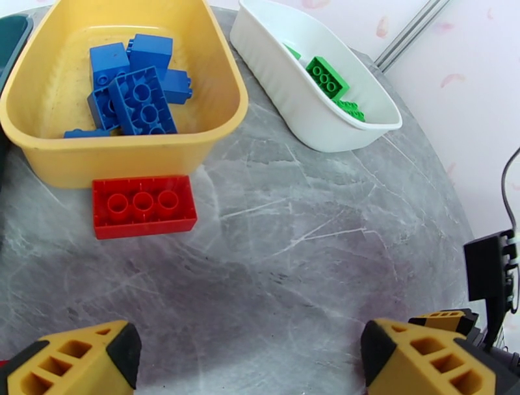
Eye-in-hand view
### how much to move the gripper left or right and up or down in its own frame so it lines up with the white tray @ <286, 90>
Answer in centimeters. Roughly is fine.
3 cm right; 7 cm up

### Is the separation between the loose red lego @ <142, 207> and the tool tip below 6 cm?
no

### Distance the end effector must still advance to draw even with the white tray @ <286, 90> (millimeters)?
217 mm

